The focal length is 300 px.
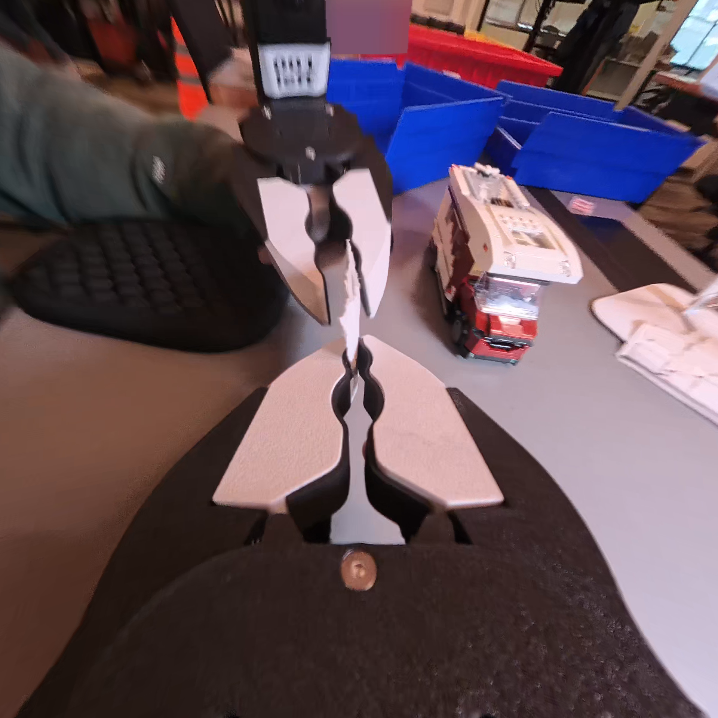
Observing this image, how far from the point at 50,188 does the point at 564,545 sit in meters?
0.38

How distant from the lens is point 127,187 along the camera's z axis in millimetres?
247

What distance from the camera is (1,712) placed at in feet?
0.34

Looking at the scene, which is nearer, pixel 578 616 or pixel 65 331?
pixel 578 616

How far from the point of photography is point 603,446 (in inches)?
8.50

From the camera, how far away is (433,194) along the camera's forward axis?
0.44 metres

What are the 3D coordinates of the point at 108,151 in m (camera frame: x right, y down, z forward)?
(-0.195, -0.162, 0.235)

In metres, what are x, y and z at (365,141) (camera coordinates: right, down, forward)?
(0.004, -0.140, 0.194)

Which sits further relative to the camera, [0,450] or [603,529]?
[603,529]

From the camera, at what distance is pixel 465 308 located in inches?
9.63

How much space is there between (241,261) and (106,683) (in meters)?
0.26

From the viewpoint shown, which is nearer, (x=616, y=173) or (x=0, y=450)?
(x=0, y=450)

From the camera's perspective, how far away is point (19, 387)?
17.6 cm

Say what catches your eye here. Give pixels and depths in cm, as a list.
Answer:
- tabletop [582,466]: 20.4 cm

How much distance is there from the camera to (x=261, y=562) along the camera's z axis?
5.0cm

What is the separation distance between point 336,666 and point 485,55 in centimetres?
87.6

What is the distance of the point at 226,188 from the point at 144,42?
447.7 cm

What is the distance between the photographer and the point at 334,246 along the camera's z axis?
11.28 inches
